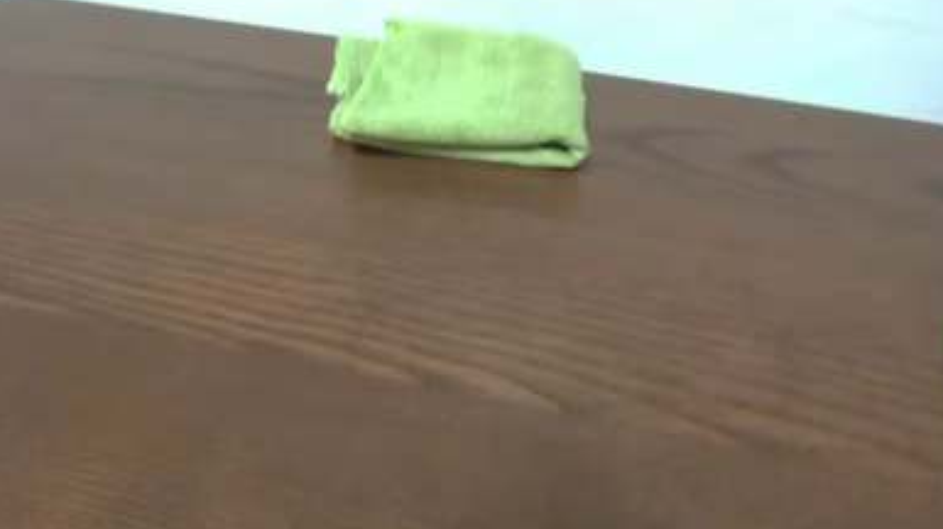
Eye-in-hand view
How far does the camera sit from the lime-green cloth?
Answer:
47.3 cm
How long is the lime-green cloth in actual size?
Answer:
15.6 cm
